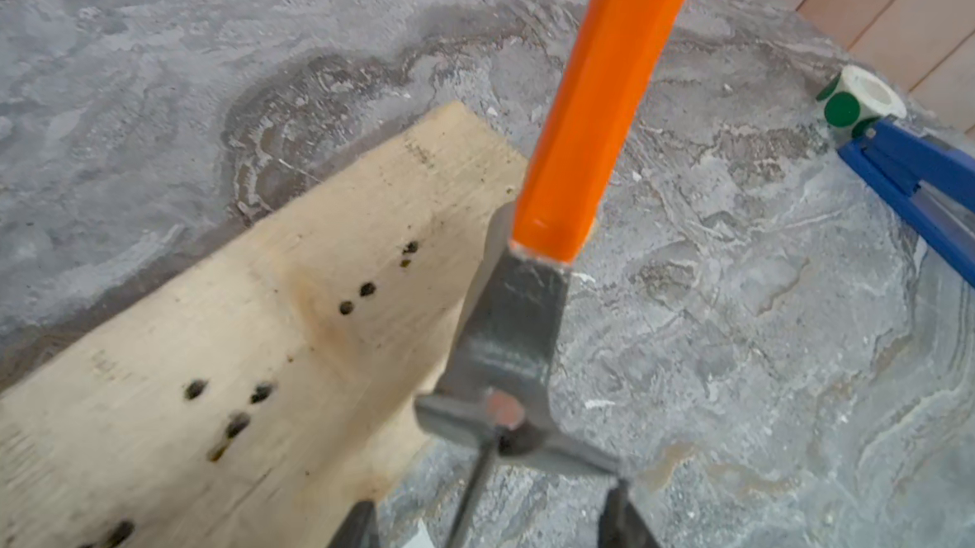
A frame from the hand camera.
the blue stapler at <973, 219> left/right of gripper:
right
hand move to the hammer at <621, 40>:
2.1 cm to the right, 7.0 cm up and 2.8 cm forward
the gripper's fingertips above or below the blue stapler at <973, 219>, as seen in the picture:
below
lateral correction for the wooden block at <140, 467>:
left
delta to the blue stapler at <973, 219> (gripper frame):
30.5 cm to the right, 7.8 cm down and 24.4 cm forward
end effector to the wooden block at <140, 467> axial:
2.4 cm
